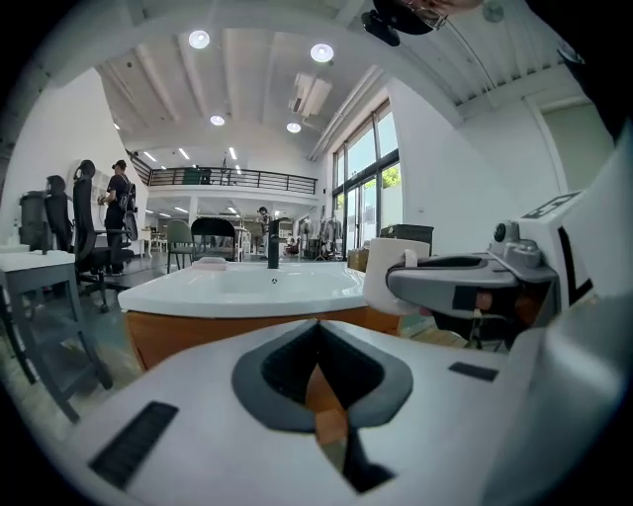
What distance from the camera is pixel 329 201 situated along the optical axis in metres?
5.513

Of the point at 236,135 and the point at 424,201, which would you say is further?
the point at 236,135

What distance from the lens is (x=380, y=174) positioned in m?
3.219

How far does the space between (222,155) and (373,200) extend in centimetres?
587.9

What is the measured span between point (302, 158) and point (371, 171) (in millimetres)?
3833

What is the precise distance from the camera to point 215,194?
185.73 inches

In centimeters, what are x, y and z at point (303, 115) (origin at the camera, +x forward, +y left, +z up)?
(400.9, 45.2, 458.0)

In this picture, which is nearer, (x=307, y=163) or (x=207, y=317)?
(x=207, y=317)

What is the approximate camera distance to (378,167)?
10.500 feet

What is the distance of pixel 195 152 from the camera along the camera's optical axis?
4.277m

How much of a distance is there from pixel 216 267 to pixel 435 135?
9.852ft

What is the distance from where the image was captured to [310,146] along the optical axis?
19.197ft

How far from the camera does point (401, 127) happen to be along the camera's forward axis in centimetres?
213.5

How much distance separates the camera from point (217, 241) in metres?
2.047

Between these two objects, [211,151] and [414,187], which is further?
[211,151]

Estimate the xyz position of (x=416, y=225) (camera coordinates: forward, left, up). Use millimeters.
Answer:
(1452, -1104, 269)

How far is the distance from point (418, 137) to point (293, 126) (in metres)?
4.286
